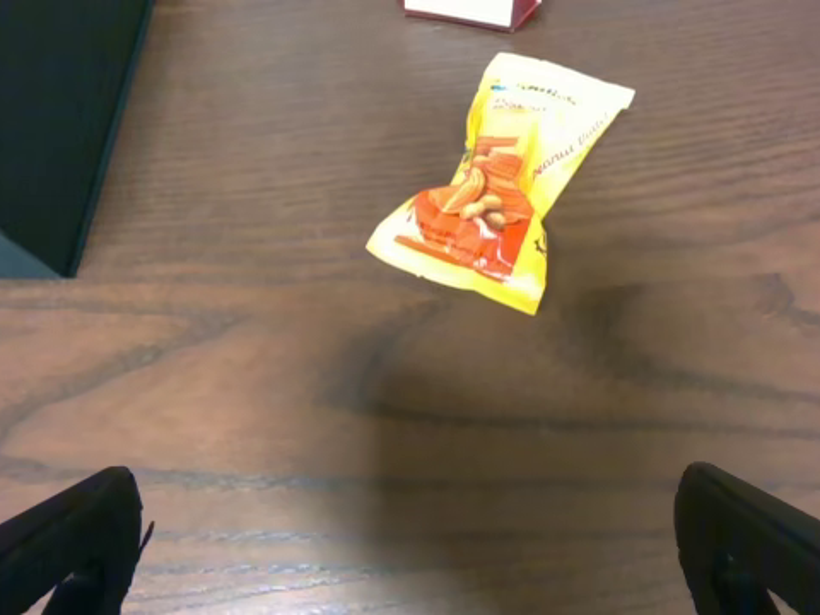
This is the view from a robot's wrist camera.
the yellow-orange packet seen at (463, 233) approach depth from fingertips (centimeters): 12
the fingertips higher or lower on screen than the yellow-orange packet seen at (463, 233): lower
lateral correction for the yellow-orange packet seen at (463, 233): right
